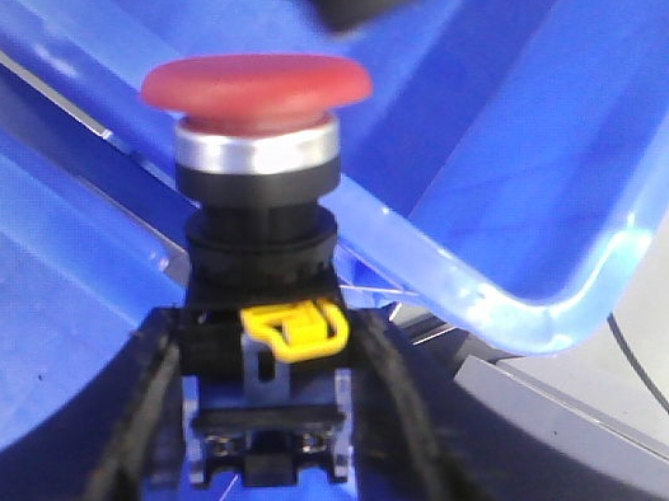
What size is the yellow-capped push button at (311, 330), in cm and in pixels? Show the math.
Actual size ~ 1.7 cm
Edges: (251, 337), (347, 326)
Apparent size = sqrt((347 - 251)**2 + (337 - 326)**2) = 97 px
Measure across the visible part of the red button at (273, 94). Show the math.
Actual size ~ 4.1 cm
Edges: (141, 94), (369, 94)
Apparent size = 369 - 141 = 228 px
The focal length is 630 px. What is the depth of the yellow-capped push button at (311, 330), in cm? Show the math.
Depth = focal length * actual size / apparent size = 630 * 1.7 / 97 = 11.0 cm
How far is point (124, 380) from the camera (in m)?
0.092
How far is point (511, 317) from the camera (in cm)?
17.0
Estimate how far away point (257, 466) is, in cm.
11.5
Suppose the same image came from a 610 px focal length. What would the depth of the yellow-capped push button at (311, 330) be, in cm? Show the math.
Depth = focal length * actual size / apparent size = 610 * 1.7 / 97 = 10.7 cm
